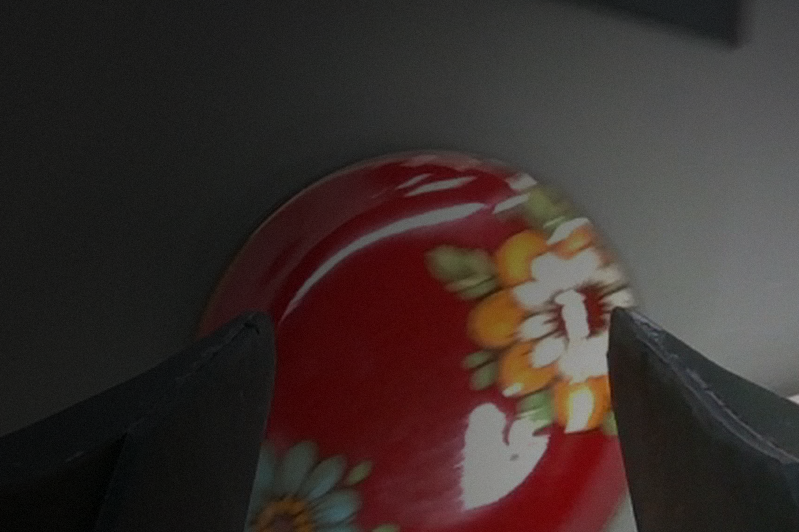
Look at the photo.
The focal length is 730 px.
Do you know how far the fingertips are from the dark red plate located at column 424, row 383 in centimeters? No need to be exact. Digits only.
10

